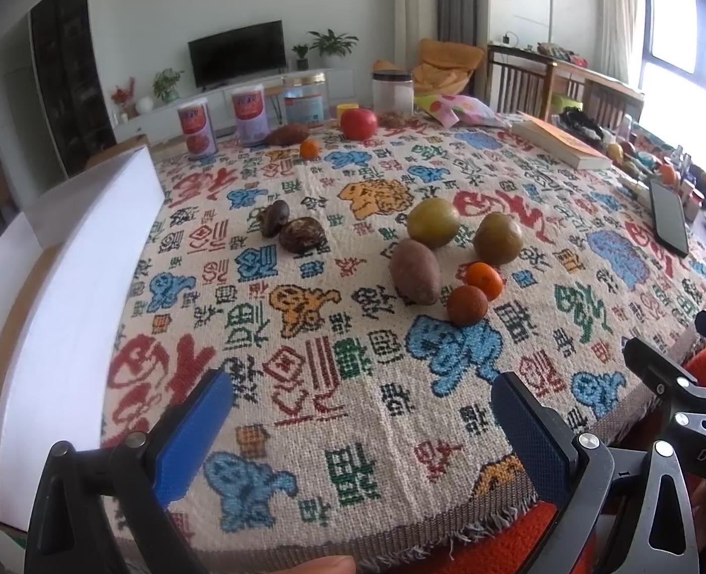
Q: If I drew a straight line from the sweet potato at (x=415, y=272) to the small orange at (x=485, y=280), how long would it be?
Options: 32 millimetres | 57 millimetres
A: 57 millimetres
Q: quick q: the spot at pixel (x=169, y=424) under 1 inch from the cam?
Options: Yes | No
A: No
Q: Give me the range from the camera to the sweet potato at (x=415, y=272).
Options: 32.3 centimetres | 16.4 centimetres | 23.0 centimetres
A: 23.0 centimetres
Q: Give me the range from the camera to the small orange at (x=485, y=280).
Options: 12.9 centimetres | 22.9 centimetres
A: 22.9 centimetres
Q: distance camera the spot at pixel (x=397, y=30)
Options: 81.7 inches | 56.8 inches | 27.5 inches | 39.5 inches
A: 81.7 inches
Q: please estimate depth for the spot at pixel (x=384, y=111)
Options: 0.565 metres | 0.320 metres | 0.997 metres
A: 0.565 metres
